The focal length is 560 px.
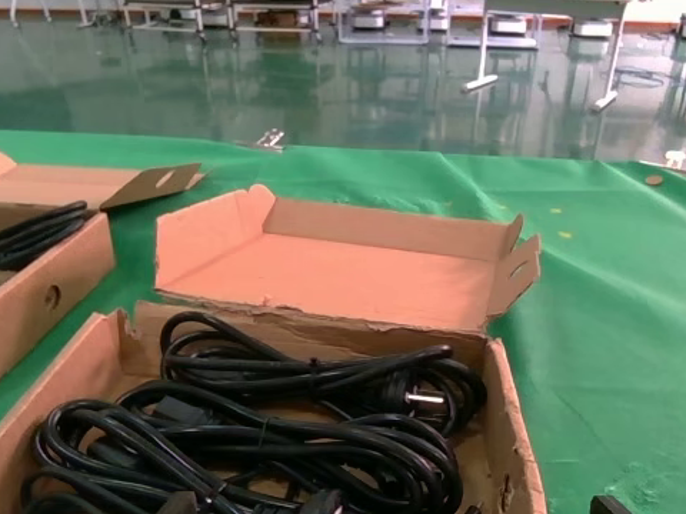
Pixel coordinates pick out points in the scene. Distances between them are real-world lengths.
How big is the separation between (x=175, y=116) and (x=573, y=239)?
297.8cm

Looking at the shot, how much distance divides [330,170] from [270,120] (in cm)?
251.8

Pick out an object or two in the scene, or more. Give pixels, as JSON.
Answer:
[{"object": "cords", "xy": [275, 449]}]

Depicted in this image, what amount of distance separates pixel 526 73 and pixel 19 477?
399.8 cm

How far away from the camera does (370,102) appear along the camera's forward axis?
3.31m

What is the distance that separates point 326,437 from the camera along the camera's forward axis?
0.28 metres

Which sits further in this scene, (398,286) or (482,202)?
(482,202)

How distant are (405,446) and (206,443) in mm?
107

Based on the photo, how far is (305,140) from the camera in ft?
9.28

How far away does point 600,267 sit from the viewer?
47.3 centimetres

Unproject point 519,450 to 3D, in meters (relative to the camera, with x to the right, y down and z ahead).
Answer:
(0.084, 0.093, 0.259)

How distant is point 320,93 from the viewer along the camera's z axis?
3.46 meters

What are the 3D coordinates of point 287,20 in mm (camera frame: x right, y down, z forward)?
(-439, -1911, 4625)

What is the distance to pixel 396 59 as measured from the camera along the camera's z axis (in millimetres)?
4078

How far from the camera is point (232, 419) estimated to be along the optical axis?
1.007 ft

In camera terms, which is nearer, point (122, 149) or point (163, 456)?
point (163, 456)

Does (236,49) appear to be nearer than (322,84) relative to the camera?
No

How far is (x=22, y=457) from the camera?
0.28 metres
